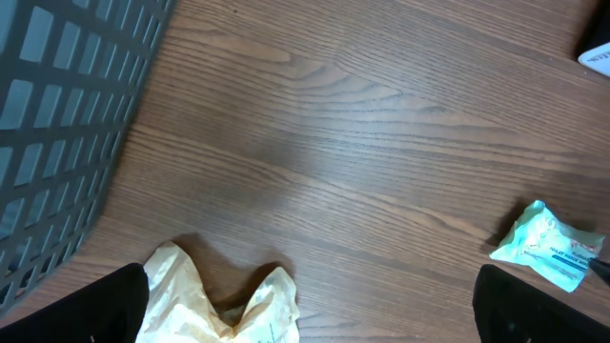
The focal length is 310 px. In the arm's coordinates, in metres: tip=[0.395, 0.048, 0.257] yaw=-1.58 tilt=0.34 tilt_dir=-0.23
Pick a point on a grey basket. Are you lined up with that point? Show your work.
Grey basket: at (79, 44)
Where the gripper would land: (288, 173)
Gap right in the image ≈ -0.129 m
Gap up in the image ≈ 0.098 m
Image right, in the arm's axes = (cos(yaw), sin(yaw)) = (cos(-1.58), sin(-1.58)) = (-0.009, -1.000)
Image up, in the arm's axes = (-sin(yaw), cos(yaw)) = (1.000, -0.009)
Move = gap right × image right + gap up × image up = -0.129 × (-0.009, -1.000) + 0.098 × (1.000, -0.009) = (0.099, 0.128) m
Goal = tip + move = (0.395, 0.048) + (0.099, 0.128) = (0.494, 0.176) m
Distance to move = √(0.099² + 0.128²) = 0.162 m
Lined up (within 0.02 m)? 0.162 ≥ 0.02, so no
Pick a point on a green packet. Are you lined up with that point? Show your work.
Green packet: at (543, 244)
Where the gripper would land: (288, 173)
Gap right in the image ≈ 0.302 m
Gap up in the image ≈ -0.082 m
Image right, in the arm's axes = (cos(yaw), sin(yaw)) = (cos(-1.58), sin(-1.58)) = (-0.009, -1.000)
Image up, in the arm's axes = (-sin(yaw), cos(yaw)) = (1.000, -0.009)
Move = gap right × image right + gap up × image up = 0.302 × (-0.009, -1.000) + (-0.082) × (1.000, -0.009) = (-0.085, -0.301) m
Goal = tip + move = (0.395, 0.048) + (-0.085, -0.301) = (0.310, -0.253) m
Distance to move = √((-0.085)² + (-0.301)²) = 0.313 m
Lined up (within 0.02 m)? 0.313 ≥ 0.02, so no
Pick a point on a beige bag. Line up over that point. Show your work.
Beige bag: at (181, 318)
Where the gripper would land: (288, 173)
Gap right in the image ≈ -0.110 m
Gap up in the image ≈ -0.141 m
Image right, in the arm's axes = (cos(yaw), sin(yaw)) = (cos(-1.58), sin(-1.58)) = (-0.009, -1.000)
Image up, in the arm's axes = (-sin(yaw), cos(yaw)) = (1.000, -0.009)
Move = gap right × image right + gap up × image up = -0.110 × (-0.009, -1.000) + (-0.141) × (1.000, -0.009) = (-0.140, 0.111) m
Goal = tip + move = (0.395, 0.048) + (-0.140, 0.111) = (0.255, 0.159) m
Distance to move = √((-0.140)² + 0.111²) = 0.179 m
Lined up already (within 0.02 m)? 0.179 ≥ 0.02, so no
